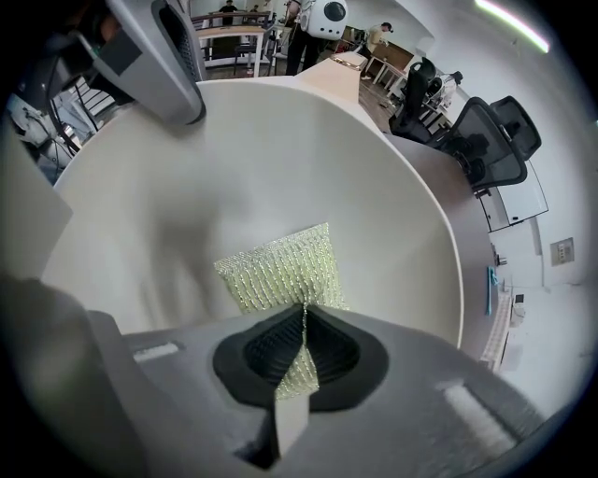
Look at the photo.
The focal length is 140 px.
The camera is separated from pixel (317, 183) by 10.6 cm.
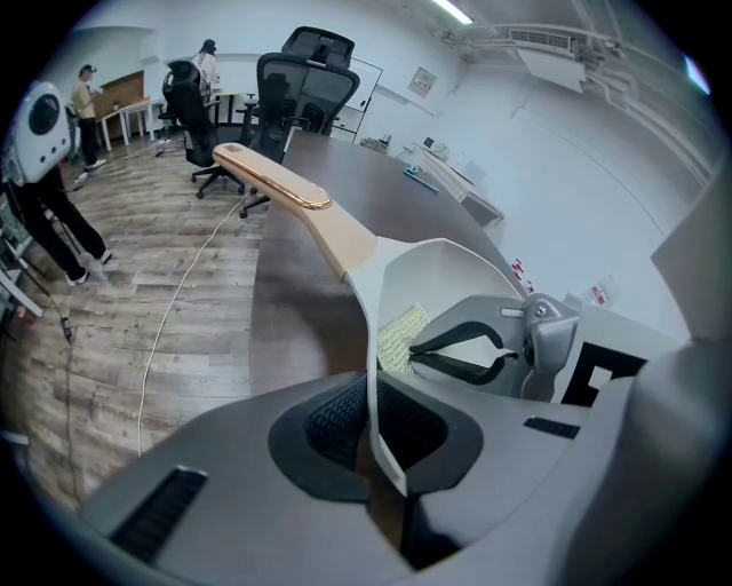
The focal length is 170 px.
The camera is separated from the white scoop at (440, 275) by 21.3 cm.
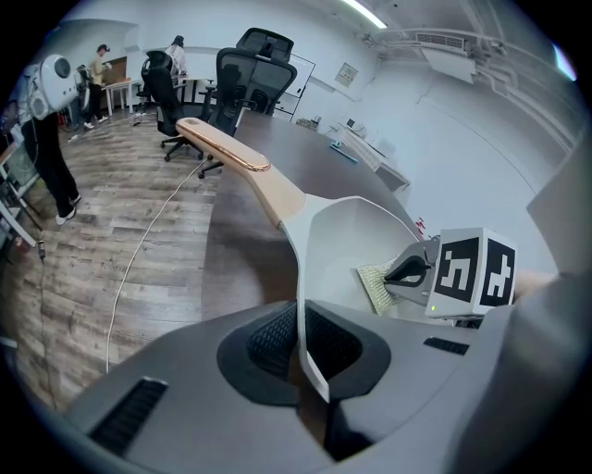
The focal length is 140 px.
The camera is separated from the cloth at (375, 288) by 21.6 cm.
